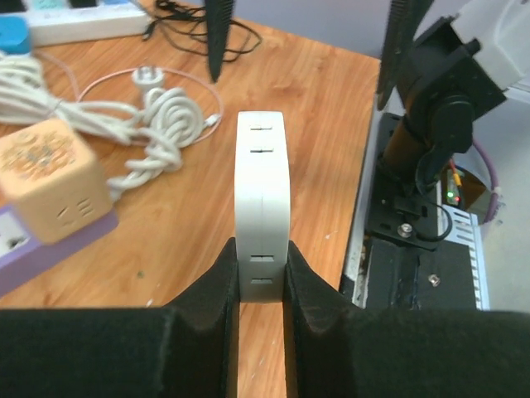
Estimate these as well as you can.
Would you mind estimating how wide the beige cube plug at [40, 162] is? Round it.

2 inches

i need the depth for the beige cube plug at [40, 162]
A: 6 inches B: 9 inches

B: 9 inches

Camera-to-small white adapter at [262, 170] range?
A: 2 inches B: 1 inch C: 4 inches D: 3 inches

C: 4 inches

